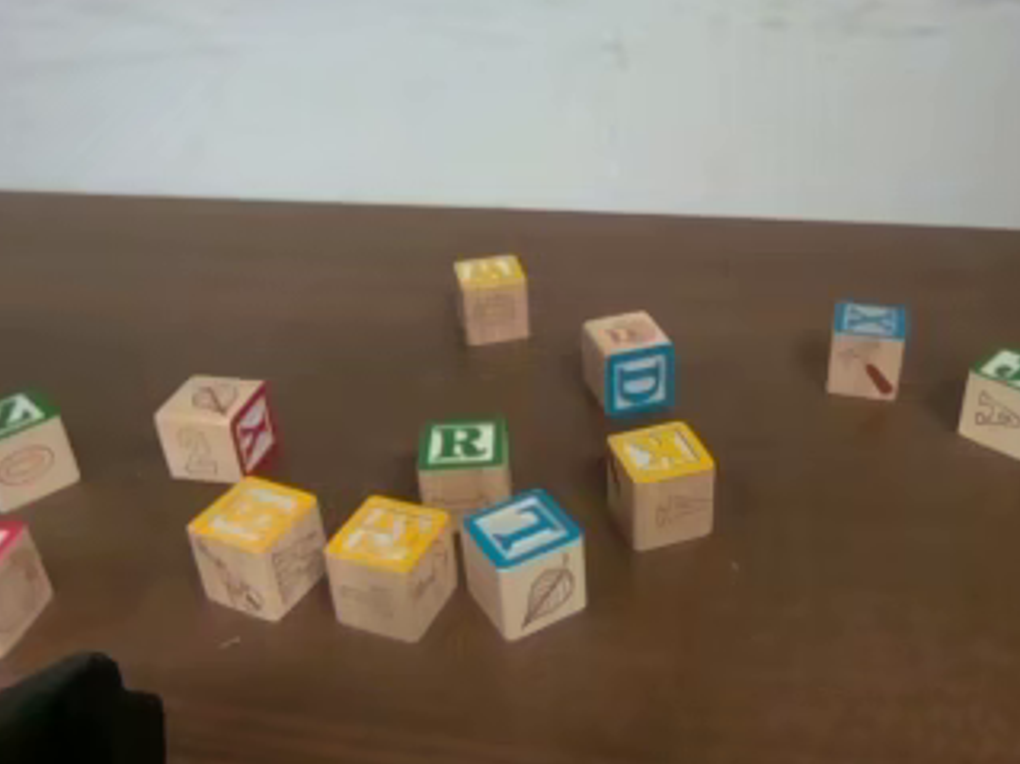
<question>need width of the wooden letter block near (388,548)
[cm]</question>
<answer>Approx. 4.2 cm</answer>
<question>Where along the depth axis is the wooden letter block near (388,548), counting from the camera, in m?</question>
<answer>Approx. 0.328 m</answer>
